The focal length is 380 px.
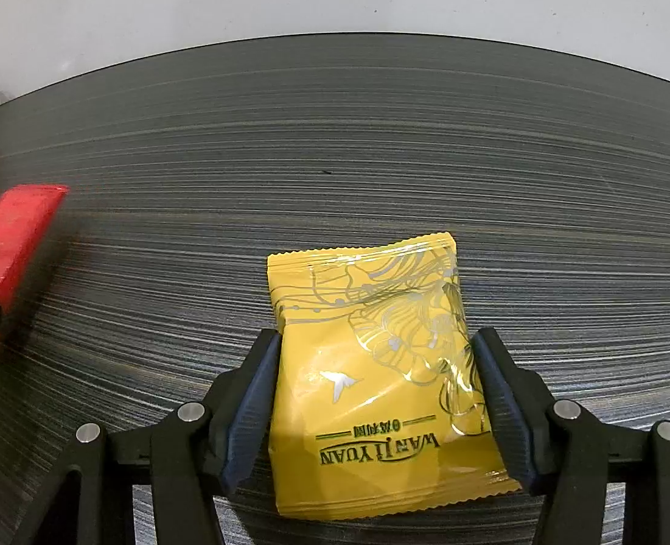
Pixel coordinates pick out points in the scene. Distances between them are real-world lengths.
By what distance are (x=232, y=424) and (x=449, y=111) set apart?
20.7 cm

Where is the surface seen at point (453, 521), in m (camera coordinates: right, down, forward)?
(0.033, 0.077, 0.092)

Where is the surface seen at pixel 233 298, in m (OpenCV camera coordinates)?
(-0.040, 0.010, 0.146)

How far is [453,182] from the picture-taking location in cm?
17.0

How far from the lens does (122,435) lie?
0.072 meters

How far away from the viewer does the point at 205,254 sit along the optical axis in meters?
0.159

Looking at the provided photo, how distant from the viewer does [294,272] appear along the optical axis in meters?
0.130

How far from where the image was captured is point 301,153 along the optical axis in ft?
0.633

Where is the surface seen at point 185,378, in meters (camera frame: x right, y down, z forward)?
(-0.056, 0.040, 0.128)

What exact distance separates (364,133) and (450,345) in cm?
13.9

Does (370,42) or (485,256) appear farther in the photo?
(370,42)

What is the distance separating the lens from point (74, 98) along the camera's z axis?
301mm

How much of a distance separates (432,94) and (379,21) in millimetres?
125

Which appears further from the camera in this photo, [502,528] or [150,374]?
[150,374]

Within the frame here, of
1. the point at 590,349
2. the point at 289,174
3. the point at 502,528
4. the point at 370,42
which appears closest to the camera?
the point at 502,528

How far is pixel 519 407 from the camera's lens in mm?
73

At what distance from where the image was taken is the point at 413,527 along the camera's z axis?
0.304ft

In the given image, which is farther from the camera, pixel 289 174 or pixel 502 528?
pixel 289 174

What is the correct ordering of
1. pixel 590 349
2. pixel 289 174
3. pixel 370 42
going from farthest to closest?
pixel 370 42, pixel 289 174, pixel 590 349

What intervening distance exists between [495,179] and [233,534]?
0.188 m

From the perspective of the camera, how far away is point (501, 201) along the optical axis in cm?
16.1

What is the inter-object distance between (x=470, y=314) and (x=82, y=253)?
0.627 feet

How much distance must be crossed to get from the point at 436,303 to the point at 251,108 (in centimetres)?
18.7
